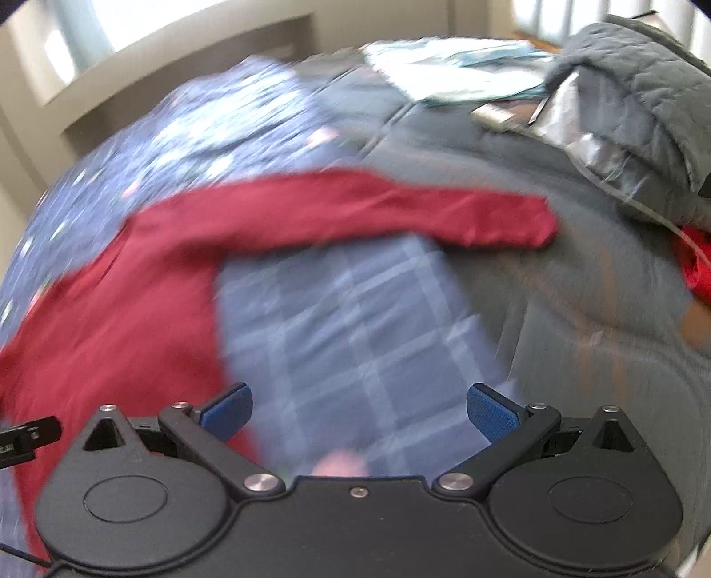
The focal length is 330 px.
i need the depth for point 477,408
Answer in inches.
4.8 inches
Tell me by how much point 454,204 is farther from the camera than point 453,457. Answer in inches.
6.2 inches
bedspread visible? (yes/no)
Yes
